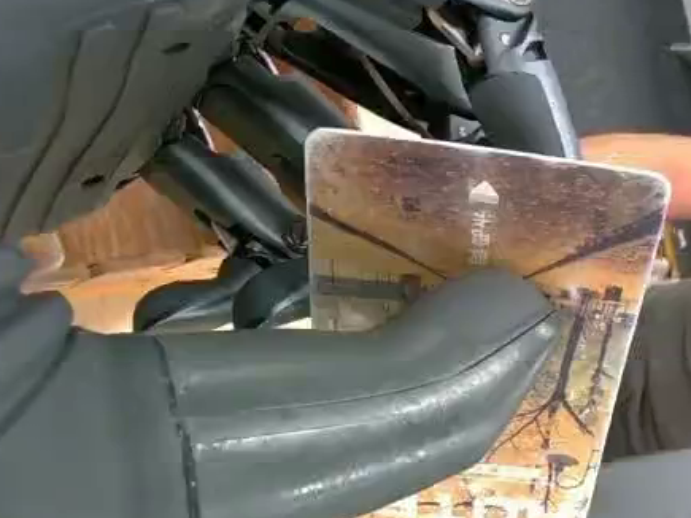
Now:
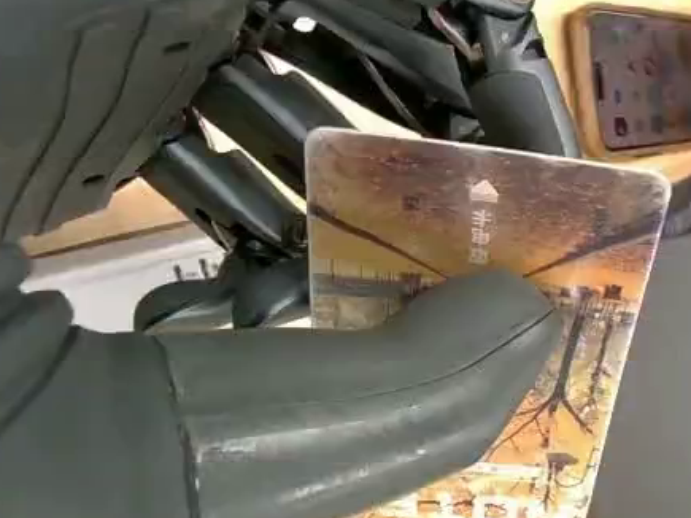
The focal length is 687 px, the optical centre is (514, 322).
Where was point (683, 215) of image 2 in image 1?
hidden
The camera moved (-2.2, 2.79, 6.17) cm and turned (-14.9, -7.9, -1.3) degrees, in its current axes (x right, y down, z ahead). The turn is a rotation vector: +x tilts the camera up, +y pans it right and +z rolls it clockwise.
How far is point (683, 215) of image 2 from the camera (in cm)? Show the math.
Match in image 1: hidden, so can't triangulate
Depth ≈ 40.8 cm
